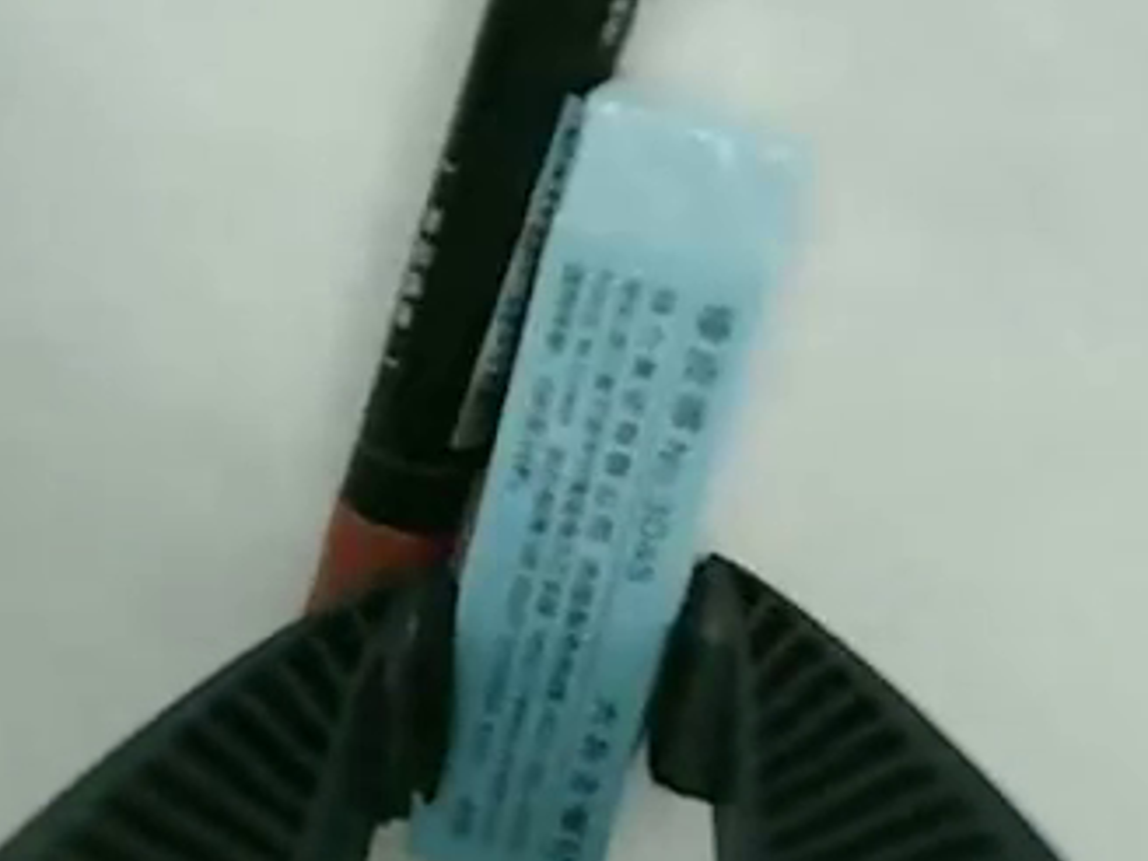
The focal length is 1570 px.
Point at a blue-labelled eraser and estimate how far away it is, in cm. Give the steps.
Pixel: (603, 467)
Edge pixels: (488, 468), (699, 530)
Size in the image = sqrt((699 - 488)**2 + (530 - 468)**2) = 220 px
Actual size ~ 1.7 cm
Distance from the camera = focal length * actual size / size in the image = 1570 * 1.7 / 220 = 12.1 cm
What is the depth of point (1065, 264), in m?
0.130
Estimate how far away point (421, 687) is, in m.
0.122
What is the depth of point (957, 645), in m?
0.138
